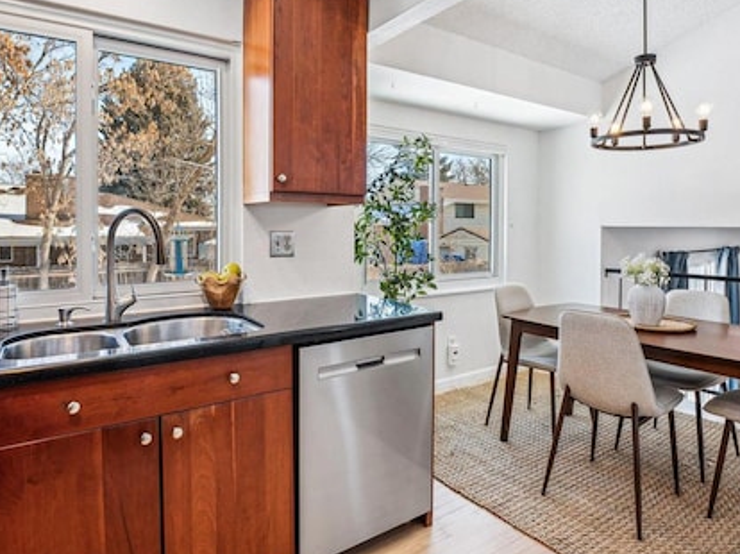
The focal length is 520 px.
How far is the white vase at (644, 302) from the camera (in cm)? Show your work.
Opposite edges: (646, 284), (646, 326)
Actual size: about 21.5 cm
Size in the image = 326 - 284 = 42 px
Distance from the camera = focal length * actual size / size in the image = 520 * 21.5 / 42 = 266.2 cm
